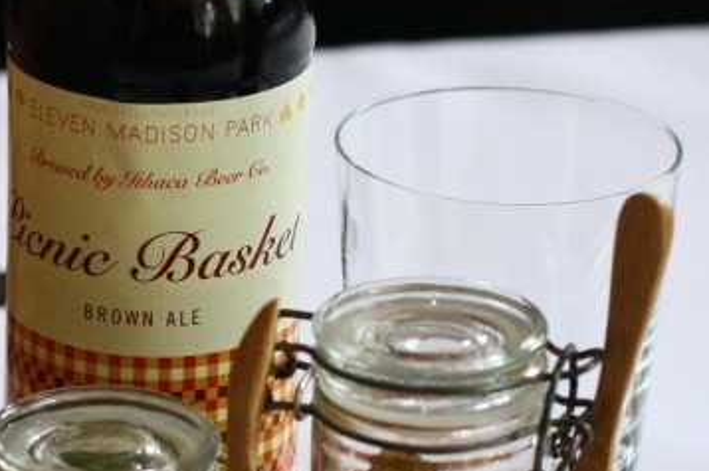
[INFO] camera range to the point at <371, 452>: 0.686 meters
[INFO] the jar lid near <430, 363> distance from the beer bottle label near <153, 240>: 0.066 meters
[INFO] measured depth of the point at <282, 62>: 0.715 meters
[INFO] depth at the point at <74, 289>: 0.721 meters
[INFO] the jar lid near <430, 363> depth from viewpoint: 0.677 meters
